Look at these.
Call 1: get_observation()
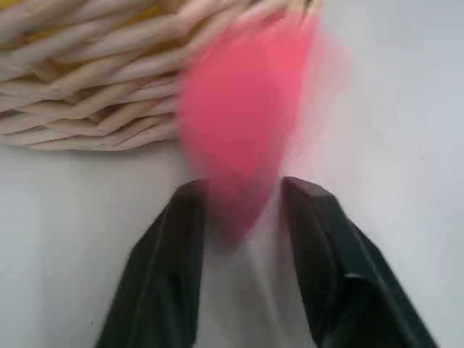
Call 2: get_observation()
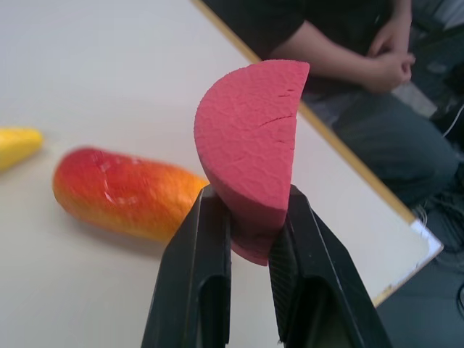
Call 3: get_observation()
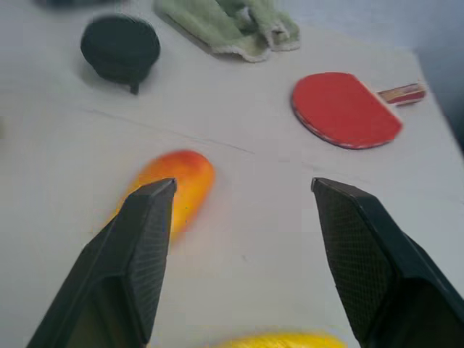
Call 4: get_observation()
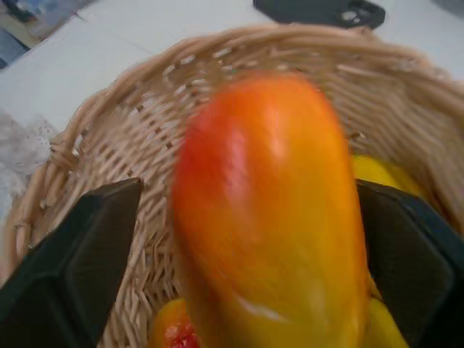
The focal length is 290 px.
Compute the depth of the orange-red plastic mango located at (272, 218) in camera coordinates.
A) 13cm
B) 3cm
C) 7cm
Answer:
C
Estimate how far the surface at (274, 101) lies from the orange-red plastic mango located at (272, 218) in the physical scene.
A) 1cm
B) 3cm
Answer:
B
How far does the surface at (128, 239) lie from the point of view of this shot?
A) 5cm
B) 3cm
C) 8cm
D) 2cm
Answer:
C
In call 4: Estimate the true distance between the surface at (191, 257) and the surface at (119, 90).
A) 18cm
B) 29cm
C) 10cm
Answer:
C
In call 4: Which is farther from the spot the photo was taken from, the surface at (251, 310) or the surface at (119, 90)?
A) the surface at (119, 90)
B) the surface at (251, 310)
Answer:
A
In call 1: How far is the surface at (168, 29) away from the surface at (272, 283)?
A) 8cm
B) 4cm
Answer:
A
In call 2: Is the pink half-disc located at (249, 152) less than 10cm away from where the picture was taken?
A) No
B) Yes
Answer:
B
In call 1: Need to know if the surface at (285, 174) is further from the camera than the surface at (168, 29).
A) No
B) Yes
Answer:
B
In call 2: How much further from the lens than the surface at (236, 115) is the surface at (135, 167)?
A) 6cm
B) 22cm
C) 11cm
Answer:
C
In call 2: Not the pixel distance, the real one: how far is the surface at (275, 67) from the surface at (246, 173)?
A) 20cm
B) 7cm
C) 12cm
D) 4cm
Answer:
D
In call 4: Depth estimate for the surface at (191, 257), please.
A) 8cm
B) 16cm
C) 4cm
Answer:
A
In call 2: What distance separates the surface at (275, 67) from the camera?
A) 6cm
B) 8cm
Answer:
B
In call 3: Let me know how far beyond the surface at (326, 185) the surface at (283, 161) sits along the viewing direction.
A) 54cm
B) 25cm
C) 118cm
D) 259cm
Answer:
B
